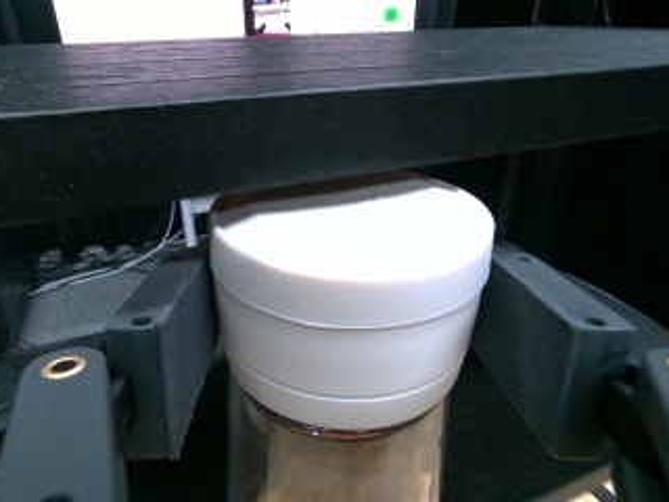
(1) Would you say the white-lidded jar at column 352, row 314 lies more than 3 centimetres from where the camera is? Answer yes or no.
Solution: Yes.
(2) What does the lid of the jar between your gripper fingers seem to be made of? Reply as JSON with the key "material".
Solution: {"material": "plastic"}
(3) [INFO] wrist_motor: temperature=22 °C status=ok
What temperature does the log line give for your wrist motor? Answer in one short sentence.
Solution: The wrist motor temperature is 22 °C.
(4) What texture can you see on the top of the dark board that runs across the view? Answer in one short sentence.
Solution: It has a grainy texture with fine lines, like wood grain.
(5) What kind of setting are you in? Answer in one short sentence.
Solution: I am indoors, with dark furnishings, loose cables and a bright screen in the background.
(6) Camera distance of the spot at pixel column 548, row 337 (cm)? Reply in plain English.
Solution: 7.7 centimetres or so.
